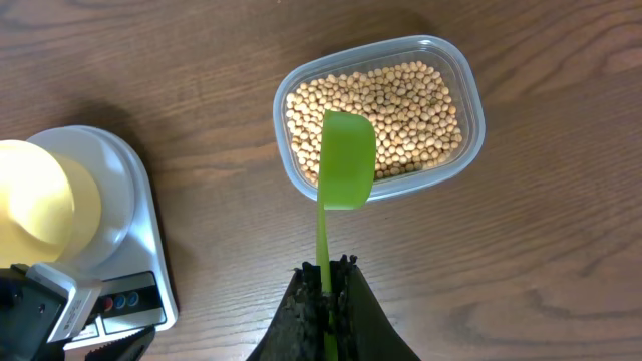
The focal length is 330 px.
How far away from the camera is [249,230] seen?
0.333m

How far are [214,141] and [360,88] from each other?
163mm

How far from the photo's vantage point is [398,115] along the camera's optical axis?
0.275 metres

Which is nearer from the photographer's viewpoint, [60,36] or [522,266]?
[522,266]

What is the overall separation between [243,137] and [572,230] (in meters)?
0.334

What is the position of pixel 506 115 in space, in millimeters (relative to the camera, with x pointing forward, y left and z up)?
(317, -184, 62)

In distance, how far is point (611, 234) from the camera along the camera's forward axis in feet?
0.992

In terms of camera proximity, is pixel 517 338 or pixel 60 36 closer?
pixel 517 338

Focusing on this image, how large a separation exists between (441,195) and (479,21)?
0.586 ft

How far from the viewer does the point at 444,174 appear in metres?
0.250

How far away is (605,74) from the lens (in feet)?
1.018

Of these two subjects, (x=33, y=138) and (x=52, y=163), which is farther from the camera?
(x=33, y=138)

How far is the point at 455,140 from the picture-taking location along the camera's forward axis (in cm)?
26.8

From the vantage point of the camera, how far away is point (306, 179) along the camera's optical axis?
0.860ft

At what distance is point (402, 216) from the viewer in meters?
0.321

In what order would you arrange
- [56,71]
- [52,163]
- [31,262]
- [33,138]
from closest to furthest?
1. [52,163]
2. [31,262]
3. [33,138]
4. [56,71]

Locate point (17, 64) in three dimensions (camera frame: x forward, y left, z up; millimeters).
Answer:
(366, 341, 130)

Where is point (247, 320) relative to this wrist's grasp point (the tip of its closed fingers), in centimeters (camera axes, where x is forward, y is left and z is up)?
(23.4, 7.1, -10.9)

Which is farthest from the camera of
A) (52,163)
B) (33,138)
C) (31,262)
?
(33,138)

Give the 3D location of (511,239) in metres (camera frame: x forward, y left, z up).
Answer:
(0.310, -0.185, -0.058)

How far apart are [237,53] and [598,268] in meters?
0.412

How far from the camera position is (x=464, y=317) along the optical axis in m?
0.311

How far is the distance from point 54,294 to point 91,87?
24.1cm

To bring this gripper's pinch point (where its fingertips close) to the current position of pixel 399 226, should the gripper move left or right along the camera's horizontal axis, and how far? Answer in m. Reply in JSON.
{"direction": "right", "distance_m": 0.081}

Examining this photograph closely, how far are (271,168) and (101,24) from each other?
0.254m

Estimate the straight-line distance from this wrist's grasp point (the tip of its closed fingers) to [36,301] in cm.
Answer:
21.8

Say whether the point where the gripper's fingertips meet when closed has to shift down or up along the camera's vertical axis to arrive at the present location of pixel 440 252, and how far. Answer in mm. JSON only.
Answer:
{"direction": "down", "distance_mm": 37}
